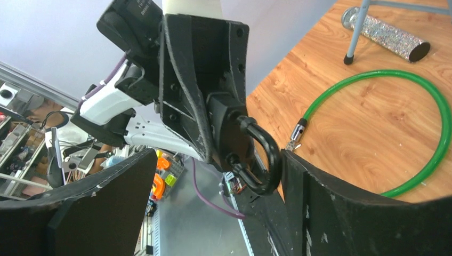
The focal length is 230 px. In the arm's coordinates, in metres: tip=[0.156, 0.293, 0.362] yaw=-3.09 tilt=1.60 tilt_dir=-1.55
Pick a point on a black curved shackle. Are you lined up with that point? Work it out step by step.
Black curved shackle: pixel (264, 186)
Going straight down, the gripper lands at: (248, 173)
Error right in the image: about 0.015 m
Error up in the image: about -0.018 m
Image right, in the arm's axes = (cos(yaw), sin(yaw)) = (cos(-3.09), sin(-3.09)) = (-0.999, -0.052)
Image up, in the arm's axes = (-sin(yaw), cos(yaw)) = (0.052, -0.999)
Move = error right * image right + error up * image up = 0.015 * (-0.999, -0.052) + (-0.018) * (0.052, -0.999) = (-0.016, 0.017) m
Target = tip + move = (0.156, 0.293) + (-0.016, 0.017) = (0.140, 0.310) m
Distance to move = sqrt((-0.016)^2 + 0.017^2) = 0.023 m
Lined up (within 0.02 m)? 0.023 >= 0.02, so no
